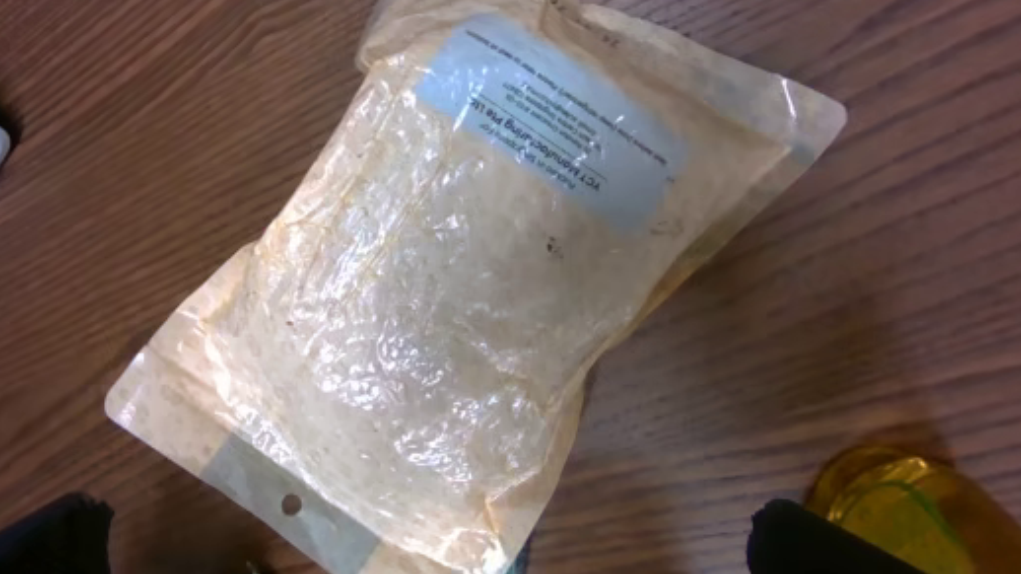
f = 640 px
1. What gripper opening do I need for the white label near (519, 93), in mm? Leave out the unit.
31
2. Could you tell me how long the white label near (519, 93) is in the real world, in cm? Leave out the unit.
8
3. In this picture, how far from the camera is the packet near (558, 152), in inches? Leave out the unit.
7
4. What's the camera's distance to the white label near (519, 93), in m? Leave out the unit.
0.18
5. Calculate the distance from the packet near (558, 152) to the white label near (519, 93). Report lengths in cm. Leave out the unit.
2
